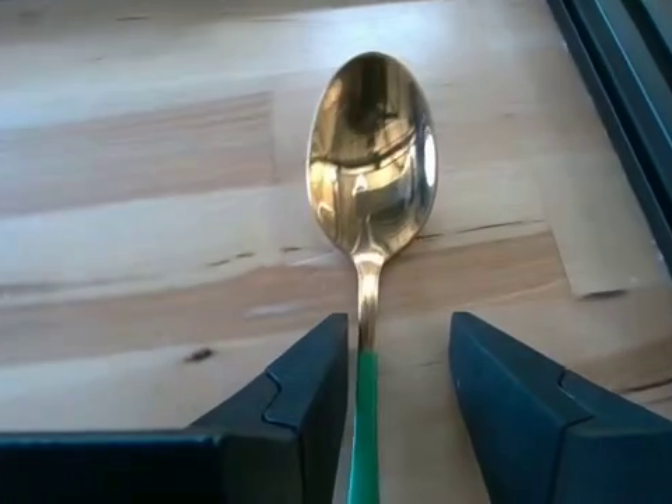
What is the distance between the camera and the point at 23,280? approximately 12.8cm
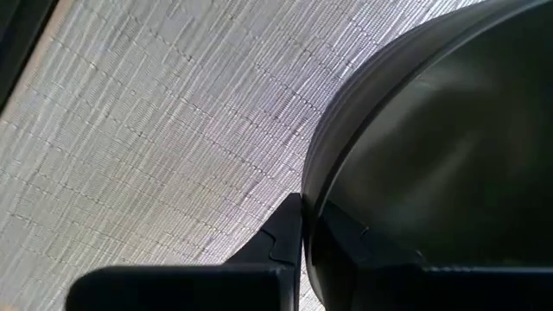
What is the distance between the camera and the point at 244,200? approximately 20.2cm
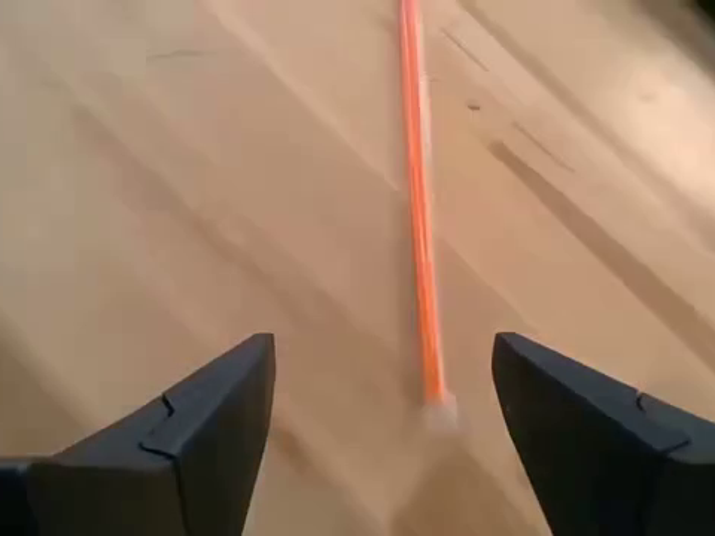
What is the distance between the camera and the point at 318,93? approximately 20.2cm
